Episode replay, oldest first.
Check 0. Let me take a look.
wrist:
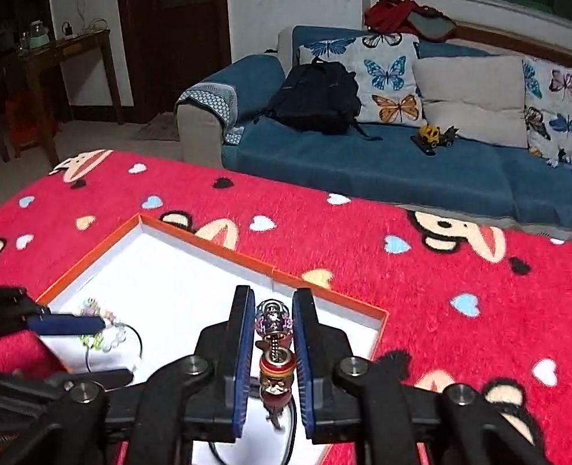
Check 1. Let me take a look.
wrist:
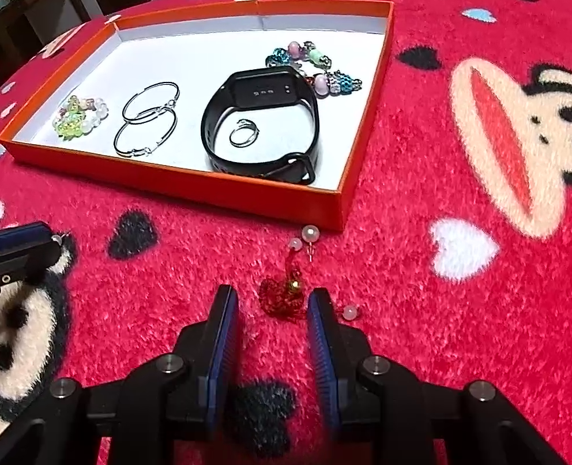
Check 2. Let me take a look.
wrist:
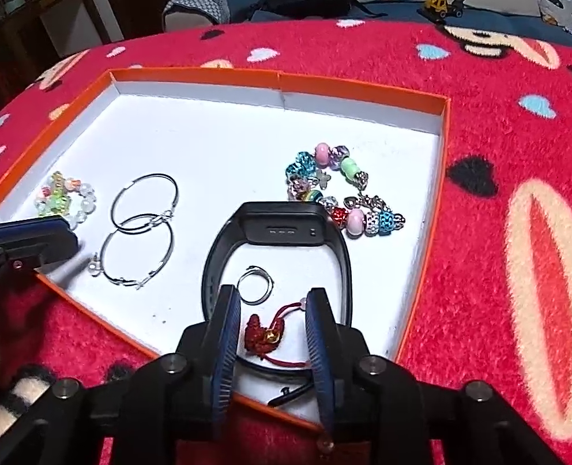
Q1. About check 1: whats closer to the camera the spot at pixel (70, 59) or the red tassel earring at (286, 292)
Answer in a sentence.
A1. From the camera's viewpoint, the closer of the spot at pixel (70, 59) and the red tassel earring at (286, 292) is the red tassel earring at (286, 292).

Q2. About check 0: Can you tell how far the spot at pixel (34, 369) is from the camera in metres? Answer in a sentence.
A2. Seen from the camera, the spot at pixel (34, 369) lies at a depth of 0.25m.

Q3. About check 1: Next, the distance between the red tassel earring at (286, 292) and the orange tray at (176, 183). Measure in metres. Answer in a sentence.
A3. distance from the red tassel earring at (286, 292) to the orange tray at (176, 183) is roughly 0.08m

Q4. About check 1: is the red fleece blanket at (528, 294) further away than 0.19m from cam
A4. no

